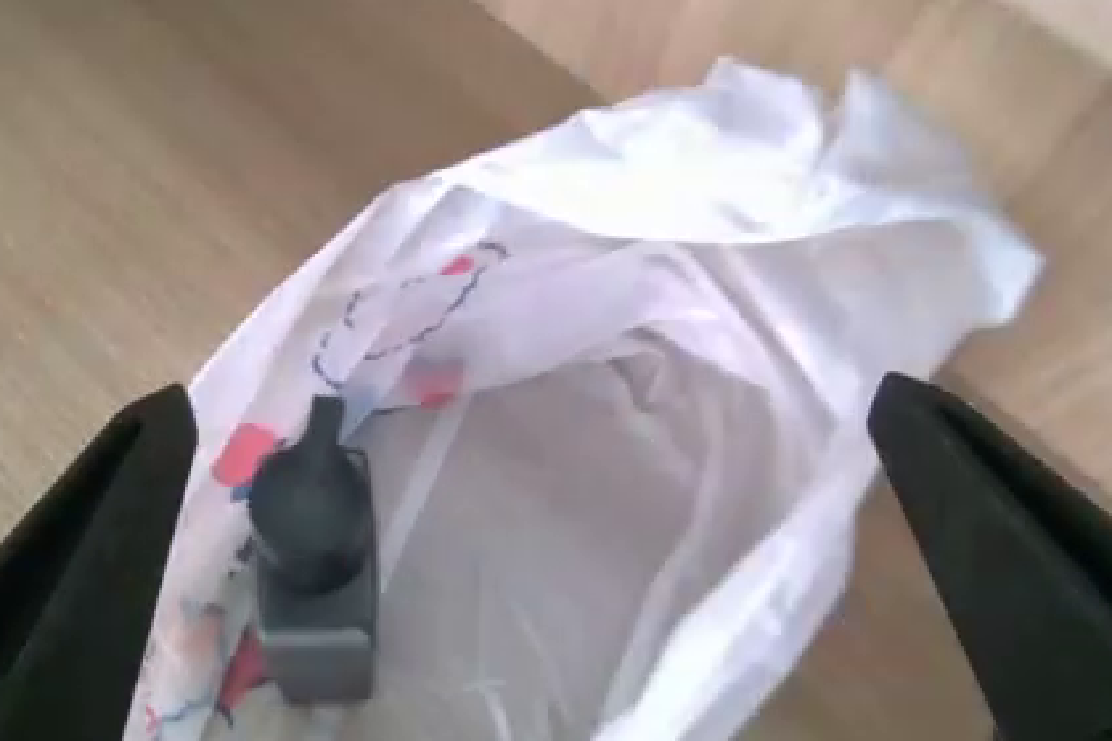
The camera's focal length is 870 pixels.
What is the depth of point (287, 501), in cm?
22.4
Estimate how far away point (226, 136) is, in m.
0.45
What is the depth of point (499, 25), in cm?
49.4
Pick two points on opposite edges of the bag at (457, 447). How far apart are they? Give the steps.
Actual size ~ 20.4 cm
Endpoints: (281, 288), (750, 713)
Apparent size = sqrt((750 - 281)**2 + (713 - 288)**2) = 633 px
